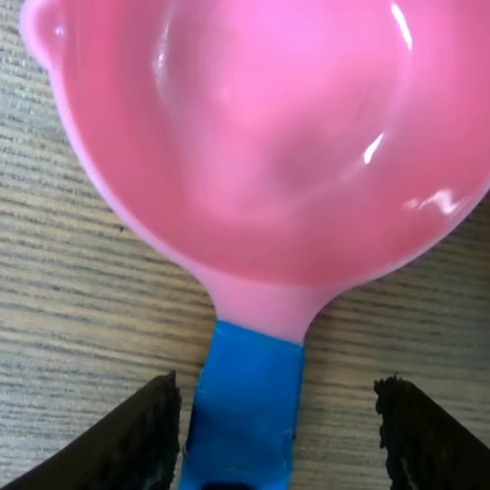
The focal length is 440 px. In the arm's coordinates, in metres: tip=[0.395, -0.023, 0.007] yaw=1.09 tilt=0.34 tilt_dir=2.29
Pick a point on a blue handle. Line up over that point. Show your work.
Blue handle: at (248, 395)
Going straight down, the gripper lands at: (284, 402)
Error right in the picture ≈ -0.008 m
Error up in the picture ≈ 0.007 m
Picture right, in the arm's axes = (cos(yaw), sin(yaw)) = (cos(1.09), sin(1.09)) = (0.462, 0.887)
Picture up, in the arm's axes = (-sin(yaw), cos(yaw)) = (-0.887, 0.462)
Move = error right × picture right + error up × picture up = -0.008 × (0.462, 0.887) + 0.007 × (-0.887, 0.462) = (-0.010, -0.004) m
Target = tip + move = (0.395, -0.023) + (-0.010, -0.004) = (0.385, -0.027) m
Distance to move = √((-0.010)² + (-0.004)²) = 0.011 m
Already lined up (within 0.02 m)? 0.011 < 0.02, so yes
